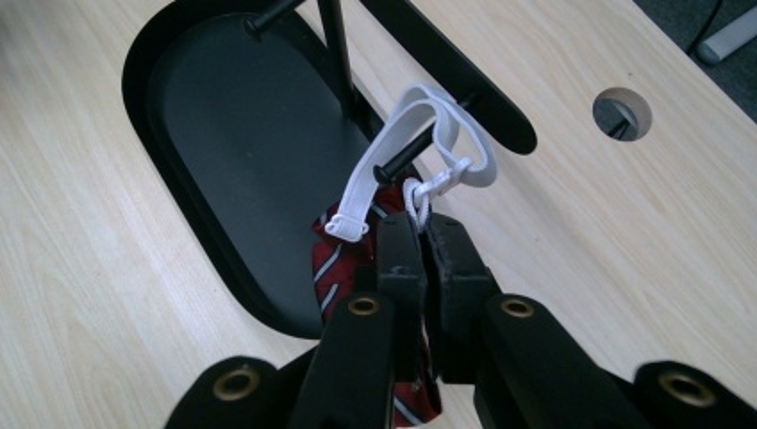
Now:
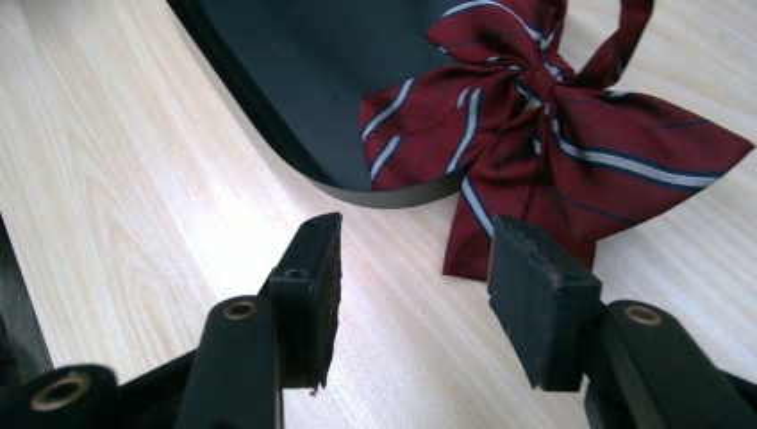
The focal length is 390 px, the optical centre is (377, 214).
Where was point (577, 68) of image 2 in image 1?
hidden
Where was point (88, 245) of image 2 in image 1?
[46, 340]
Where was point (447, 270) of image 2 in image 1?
hidden
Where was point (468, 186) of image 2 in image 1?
hidden
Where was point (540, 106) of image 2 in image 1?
hidden
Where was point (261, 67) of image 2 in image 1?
[219, 198]
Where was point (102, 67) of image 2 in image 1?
[59, 164]
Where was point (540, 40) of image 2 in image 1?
hidden
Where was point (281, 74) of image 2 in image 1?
[236, 208]
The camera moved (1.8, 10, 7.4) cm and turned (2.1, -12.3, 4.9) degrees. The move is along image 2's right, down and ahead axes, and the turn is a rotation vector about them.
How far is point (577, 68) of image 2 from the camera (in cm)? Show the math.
Same point in image 1: hidden, so can't triangulate
Estimated depth ≈ 19.8 cm
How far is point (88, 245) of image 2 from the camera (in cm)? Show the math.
Same point in image 1: (46, 340)
Lens distortion: small
With the camera's turn undone = (46, 340) rotated by (-2.1, 12.3, -4.9) degrees = (177, 359)
Parallax in y = 359 − 245 = 114 px
Pixels from centre = 359 − 214 = 145 px
Depth = (focal length × move down − pixels from centre × move ahead) ÷ parallax = (390 × 10 − 145 × 7.4) ÷ 114 = (3900 − 1073) ÷ 114 = 2827 ÷ 114 = 24.8 cm
